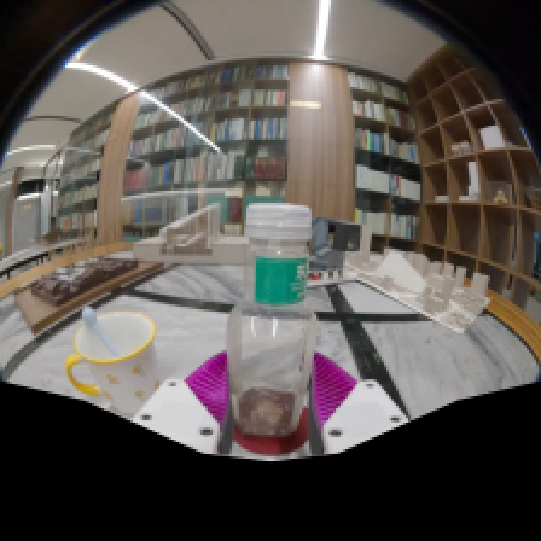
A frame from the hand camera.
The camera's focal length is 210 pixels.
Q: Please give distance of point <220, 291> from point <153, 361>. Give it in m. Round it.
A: From point <220, 291> to point <153, 361> it is 0.38 m.
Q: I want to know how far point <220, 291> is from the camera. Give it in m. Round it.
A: From the lens, point <220, 291> is about 0.55 m away.
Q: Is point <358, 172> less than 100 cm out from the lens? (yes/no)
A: No.
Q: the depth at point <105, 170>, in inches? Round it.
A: Point <105, 170> sits 87 in from the camera.
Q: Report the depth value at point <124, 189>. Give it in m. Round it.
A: Along the camera's viewing axis, point <124, 189> is 2.31 m out.
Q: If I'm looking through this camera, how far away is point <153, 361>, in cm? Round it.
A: The depth of point <153, 361> is 17 cm.
